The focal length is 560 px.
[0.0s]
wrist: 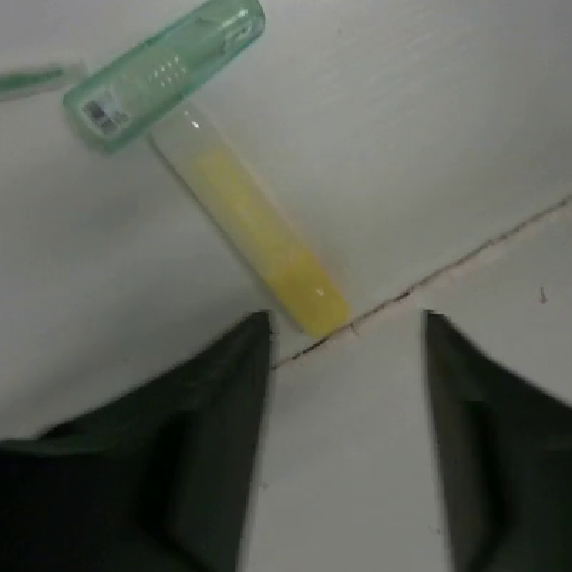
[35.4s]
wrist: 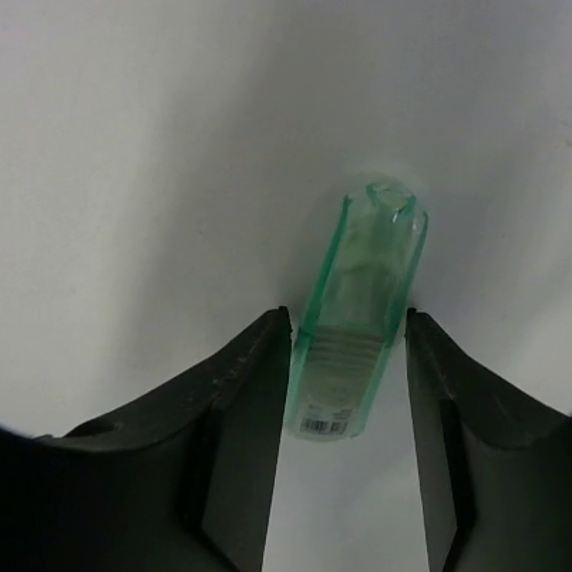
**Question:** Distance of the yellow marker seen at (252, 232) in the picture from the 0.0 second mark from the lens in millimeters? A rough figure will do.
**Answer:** 247 millimeters.

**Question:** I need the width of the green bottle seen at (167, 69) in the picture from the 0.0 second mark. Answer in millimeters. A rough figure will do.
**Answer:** 25 millimeters.

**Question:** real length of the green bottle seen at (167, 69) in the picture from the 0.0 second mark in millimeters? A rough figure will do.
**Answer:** 84 millimeters.

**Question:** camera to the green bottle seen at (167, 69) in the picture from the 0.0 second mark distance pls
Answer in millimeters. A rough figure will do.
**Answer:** 214 millimeters.

